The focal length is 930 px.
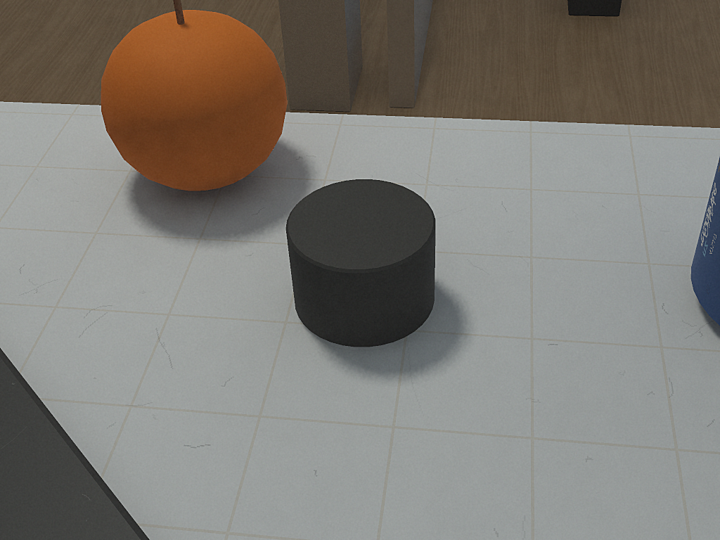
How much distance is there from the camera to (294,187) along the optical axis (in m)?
0.348

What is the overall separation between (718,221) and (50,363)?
0.203 m

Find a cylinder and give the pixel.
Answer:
(362, 261)

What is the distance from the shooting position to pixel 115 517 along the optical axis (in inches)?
8.97

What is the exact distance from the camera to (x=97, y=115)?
0.393 m

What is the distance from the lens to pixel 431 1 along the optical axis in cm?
215.4

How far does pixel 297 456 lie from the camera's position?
25.4cm

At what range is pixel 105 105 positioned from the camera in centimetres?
32.2

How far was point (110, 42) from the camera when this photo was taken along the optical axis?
6.952 feet

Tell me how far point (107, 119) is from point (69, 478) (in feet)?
0.447

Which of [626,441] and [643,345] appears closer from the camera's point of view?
[626,441]

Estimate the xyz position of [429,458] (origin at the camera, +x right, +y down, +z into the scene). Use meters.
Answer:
(0.019, 0.051, 0.252)

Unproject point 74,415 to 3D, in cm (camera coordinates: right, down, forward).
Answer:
(-8.3, 4.2, 26.8)

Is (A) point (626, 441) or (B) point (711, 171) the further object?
(B) point (711, 171)

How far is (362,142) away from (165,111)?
0.296ft

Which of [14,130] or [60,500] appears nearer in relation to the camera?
[60,500]

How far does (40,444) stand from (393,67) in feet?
5.299

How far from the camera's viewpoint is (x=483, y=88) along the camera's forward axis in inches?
74.72
